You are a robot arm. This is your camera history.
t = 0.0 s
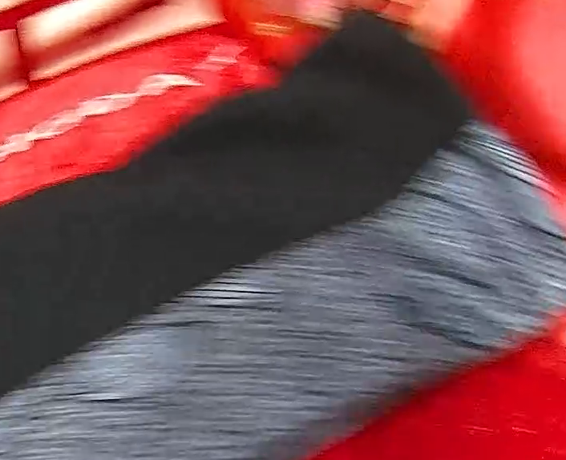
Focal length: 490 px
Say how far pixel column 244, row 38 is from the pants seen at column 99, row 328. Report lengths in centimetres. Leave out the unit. 22.9
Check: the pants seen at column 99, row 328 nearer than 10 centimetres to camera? no
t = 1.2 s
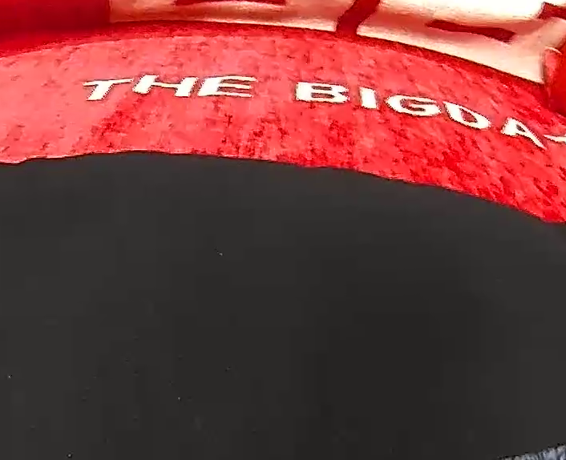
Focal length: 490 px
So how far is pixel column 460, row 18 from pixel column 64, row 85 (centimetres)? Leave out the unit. 27.4
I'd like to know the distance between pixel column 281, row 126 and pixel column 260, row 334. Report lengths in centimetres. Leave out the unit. 13.6
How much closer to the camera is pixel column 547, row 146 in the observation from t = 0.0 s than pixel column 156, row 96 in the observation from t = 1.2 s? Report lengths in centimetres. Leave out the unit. 10.9
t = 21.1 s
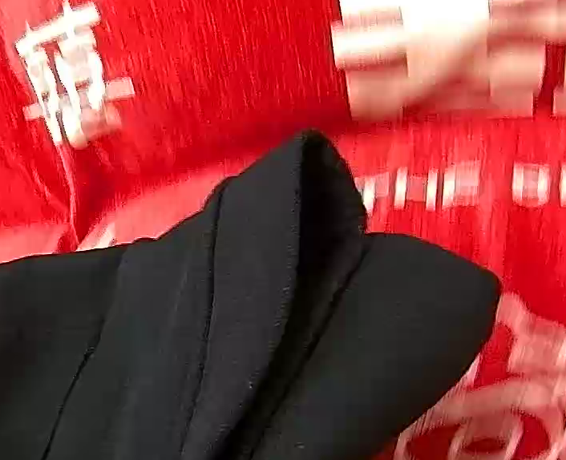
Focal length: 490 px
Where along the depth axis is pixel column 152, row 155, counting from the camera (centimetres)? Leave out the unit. 48.3
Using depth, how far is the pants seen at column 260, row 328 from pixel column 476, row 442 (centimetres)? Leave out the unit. 14.1
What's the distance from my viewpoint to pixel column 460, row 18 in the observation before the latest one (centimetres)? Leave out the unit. 33.1
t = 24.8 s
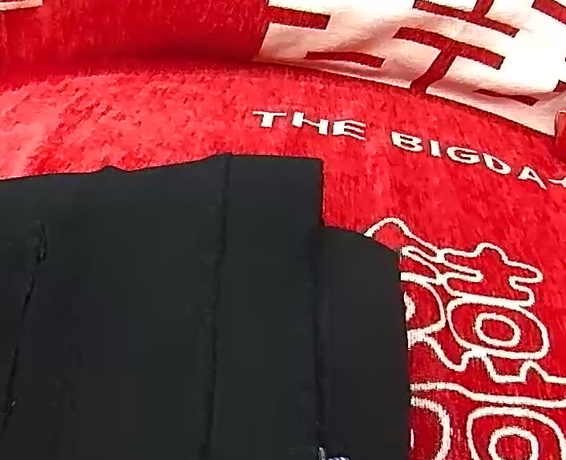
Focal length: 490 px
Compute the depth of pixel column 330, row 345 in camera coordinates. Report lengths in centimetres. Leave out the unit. 19.9
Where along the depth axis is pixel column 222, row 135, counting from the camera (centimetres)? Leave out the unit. 38.8
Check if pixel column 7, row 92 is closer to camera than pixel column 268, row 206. no
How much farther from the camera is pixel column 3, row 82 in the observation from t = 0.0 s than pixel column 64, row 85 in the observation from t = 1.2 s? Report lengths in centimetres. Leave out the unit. 8.8
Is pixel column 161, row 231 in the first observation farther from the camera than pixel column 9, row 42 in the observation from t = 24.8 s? no
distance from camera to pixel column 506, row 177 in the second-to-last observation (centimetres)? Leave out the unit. 32.7
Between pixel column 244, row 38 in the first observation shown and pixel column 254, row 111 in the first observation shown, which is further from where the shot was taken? pixel column 244, row 38 in the first observation shown
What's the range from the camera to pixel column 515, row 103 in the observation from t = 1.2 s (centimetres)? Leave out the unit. 32.6
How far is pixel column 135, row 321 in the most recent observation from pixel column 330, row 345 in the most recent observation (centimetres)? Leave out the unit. 8.0
